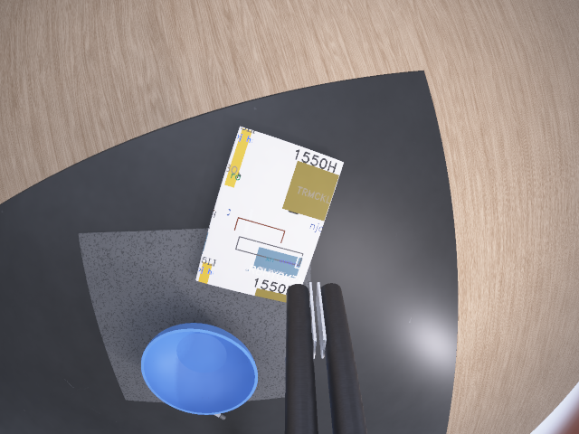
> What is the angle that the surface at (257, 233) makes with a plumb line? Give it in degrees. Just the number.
90
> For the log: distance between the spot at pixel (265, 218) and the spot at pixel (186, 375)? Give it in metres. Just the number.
0.233
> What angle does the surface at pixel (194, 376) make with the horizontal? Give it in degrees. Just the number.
34
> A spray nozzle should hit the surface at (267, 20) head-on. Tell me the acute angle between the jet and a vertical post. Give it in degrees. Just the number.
0
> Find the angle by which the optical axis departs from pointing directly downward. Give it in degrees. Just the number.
15
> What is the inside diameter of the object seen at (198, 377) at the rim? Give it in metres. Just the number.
0.129
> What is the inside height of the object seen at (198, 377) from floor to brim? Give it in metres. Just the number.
0.046
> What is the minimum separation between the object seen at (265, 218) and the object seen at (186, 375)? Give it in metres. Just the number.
0.044
